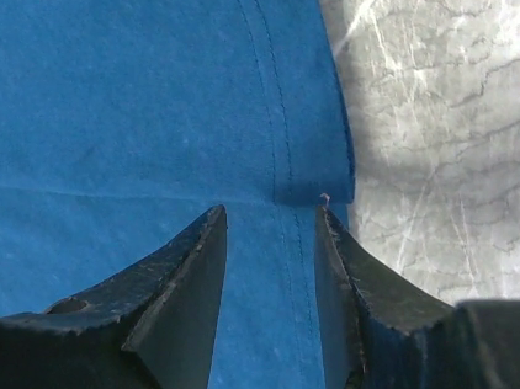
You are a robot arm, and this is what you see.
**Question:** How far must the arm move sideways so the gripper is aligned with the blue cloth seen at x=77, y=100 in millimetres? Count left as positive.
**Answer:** 75

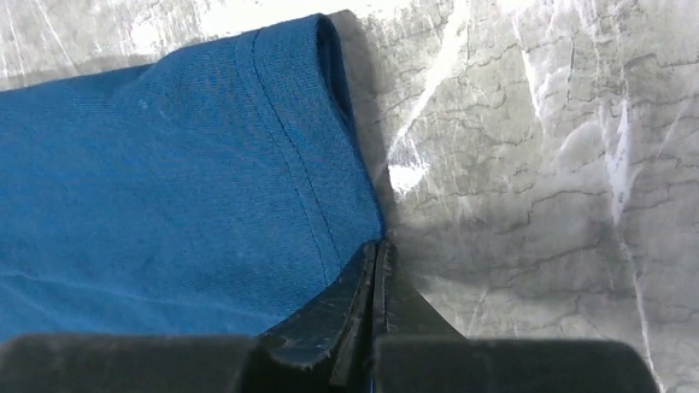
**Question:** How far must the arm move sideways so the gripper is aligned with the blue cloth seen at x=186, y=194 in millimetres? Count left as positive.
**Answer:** 69

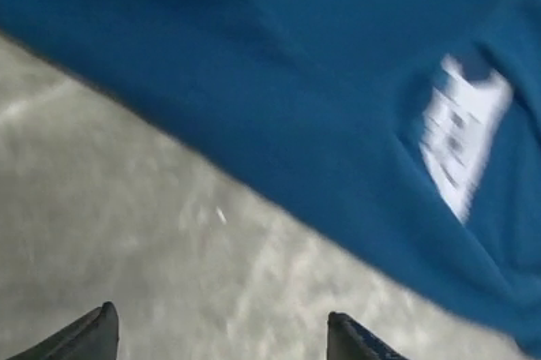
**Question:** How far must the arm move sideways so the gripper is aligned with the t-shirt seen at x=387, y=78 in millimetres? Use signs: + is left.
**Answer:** -82

